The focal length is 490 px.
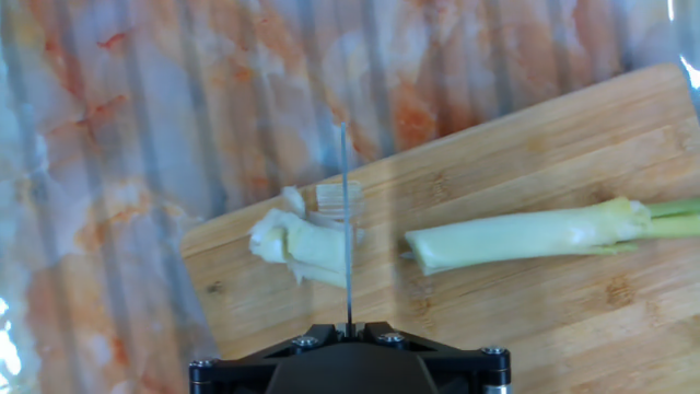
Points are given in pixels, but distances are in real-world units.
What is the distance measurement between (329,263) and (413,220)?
6.0cm

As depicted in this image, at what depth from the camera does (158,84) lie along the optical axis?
32.9 centimetres

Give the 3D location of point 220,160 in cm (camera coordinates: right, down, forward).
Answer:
(-9.0, -2.9, 33.2)

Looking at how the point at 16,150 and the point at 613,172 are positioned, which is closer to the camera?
the point at 613,172

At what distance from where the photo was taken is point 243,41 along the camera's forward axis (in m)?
0.325

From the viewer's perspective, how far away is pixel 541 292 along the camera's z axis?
31.7cm

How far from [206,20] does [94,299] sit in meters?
0.204

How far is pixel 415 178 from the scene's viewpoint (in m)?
0.313

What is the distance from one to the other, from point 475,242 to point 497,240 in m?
0.013

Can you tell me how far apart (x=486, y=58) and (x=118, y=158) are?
25.3cm

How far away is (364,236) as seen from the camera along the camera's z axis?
31.6 cm

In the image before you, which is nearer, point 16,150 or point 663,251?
point 663,251

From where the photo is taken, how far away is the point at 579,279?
315mm

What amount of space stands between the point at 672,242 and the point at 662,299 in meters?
0.037

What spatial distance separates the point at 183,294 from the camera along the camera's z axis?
0.341 meters

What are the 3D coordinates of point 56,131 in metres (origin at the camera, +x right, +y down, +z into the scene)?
(-0.200, -0.049, 0.333)

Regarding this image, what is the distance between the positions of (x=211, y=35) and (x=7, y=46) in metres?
0.139

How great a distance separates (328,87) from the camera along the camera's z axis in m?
0.327

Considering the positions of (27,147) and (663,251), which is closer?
(663,251)

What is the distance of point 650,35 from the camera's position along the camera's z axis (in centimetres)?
31.8

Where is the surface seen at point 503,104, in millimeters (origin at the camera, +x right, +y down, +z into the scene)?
(98, -65, 324)
